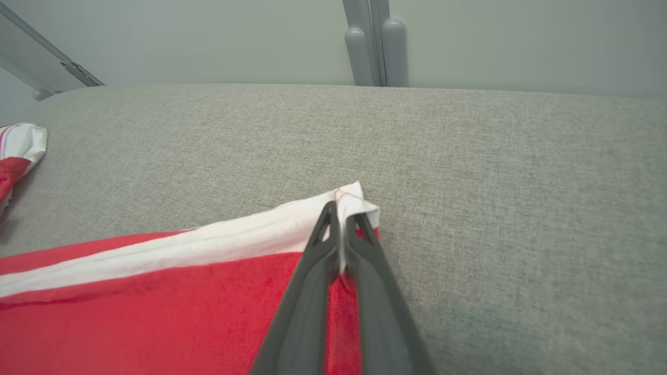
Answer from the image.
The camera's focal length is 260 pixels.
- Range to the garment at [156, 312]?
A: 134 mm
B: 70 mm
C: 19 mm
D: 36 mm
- A
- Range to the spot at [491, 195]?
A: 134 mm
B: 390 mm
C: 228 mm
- A
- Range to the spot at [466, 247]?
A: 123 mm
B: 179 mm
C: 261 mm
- A
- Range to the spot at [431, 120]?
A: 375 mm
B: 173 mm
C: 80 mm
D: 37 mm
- B
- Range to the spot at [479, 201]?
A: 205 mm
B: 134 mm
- B
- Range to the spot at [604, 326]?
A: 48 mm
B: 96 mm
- B
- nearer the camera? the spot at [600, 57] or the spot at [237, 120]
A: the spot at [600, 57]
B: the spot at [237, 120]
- B
